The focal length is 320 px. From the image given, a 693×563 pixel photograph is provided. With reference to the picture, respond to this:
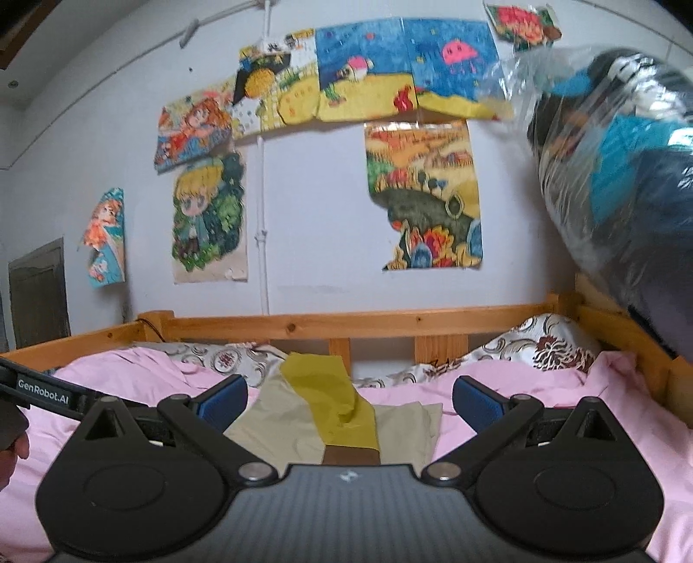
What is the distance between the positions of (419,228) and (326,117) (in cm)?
36.8

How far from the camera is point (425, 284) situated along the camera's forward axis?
0.74 m

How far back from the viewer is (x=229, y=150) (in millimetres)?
785

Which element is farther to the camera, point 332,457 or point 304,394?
point 304,394

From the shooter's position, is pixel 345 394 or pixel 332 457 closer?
pixel 332 457

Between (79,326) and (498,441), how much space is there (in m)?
1.49

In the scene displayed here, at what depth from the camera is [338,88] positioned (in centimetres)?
70.2

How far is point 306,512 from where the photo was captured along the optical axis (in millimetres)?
41

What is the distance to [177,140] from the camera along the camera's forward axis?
81.1cm

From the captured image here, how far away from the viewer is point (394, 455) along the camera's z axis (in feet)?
1.19

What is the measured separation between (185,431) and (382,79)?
870 millimetres

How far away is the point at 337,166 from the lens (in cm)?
74.1

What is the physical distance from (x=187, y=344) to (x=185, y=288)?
0.752ft

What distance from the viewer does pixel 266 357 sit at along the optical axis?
0.71m

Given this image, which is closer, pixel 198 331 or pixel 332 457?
pixel 332 457

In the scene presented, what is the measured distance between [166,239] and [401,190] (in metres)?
0.70

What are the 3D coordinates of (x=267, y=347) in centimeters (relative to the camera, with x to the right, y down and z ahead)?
(-20.1, 10.9, 73.5)

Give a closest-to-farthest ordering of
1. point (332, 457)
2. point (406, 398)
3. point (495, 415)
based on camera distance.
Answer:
point (495, 415) < point (332, 457) < point (406, 398)

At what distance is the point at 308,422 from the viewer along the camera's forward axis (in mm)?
413

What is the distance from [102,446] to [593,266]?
1.846 ft

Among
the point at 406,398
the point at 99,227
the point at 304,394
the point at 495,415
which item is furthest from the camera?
the point at 99,227

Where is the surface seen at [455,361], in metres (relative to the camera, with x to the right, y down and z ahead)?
(0.206, 0.121, 0.616)

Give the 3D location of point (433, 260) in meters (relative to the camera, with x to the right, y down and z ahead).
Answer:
(0.188, -0.094, 0.727)
